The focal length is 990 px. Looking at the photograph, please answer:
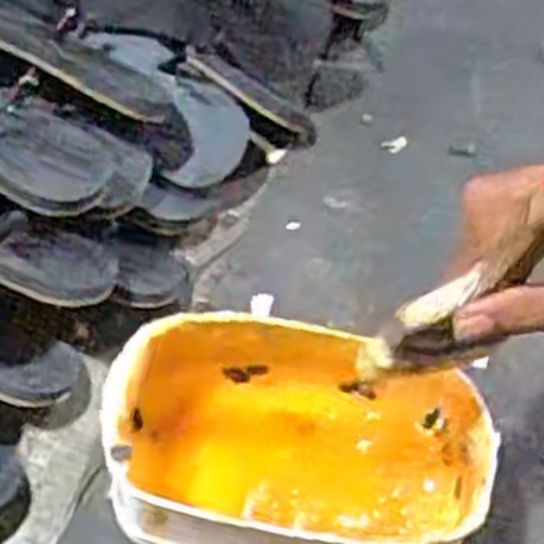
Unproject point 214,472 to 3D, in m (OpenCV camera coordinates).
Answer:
(-0.035, 0.121, 0.588)

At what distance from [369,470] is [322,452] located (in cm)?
2.9

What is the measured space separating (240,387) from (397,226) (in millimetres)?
178

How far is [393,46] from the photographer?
0.77m

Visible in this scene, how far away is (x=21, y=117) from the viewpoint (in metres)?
0.59

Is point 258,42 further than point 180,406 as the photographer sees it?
Yes

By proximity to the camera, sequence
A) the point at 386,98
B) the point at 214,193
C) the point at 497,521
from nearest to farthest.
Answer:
the point at 497,521 < the point at 214,193 < the point at 386,98

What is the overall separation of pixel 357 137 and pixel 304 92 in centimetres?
5.4

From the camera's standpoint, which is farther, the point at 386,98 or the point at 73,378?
the point at 386,98

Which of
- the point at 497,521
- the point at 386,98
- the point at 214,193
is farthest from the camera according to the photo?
the point at 386,98

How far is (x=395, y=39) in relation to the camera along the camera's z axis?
0.77 meters

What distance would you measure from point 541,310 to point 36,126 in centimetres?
32.2

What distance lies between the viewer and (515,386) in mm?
606

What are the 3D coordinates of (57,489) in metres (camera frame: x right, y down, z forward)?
(-0.133, 0.135, 0.593)

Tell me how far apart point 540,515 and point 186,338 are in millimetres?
231

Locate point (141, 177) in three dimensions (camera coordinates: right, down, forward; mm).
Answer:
(-85, -61, 645)

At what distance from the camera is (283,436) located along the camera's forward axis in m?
0.59

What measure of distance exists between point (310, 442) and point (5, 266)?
0.680 feet

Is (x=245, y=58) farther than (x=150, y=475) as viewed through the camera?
Yes

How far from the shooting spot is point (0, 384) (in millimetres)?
572

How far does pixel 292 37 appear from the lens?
28.10 inches

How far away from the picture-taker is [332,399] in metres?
0.59

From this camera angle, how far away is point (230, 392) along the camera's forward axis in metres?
0.60
